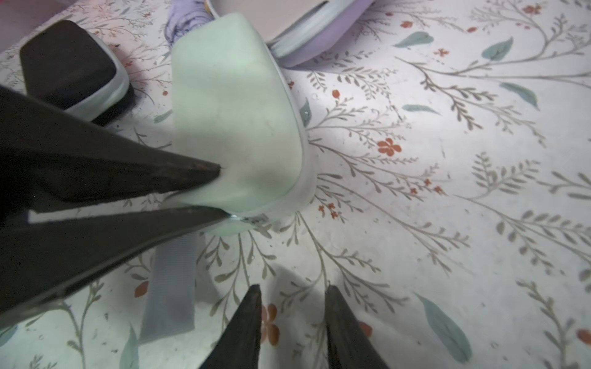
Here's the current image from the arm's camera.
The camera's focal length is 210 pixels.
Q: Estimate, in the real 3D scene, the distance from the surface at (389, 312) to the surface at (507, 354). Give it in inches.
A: Roughly 1.8 inches in a straight line.
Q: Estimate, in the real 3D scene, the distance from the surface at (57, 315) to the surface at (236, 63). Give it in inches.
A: Roughly 7.2 inches in a straight line.
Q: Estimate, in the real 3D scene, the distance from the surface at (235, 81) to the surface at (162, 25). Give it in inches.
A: Roughly 10.7 inches in a straight line.
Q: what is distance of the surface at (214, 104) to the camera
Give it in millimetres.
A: About 128 millimetres from the camera.
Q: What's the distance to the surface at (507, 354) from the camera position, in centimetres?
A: Looks like 8.6 centimetres.
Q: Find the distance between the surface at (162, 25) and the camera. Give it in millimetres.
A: It's about 298 millimetres away.
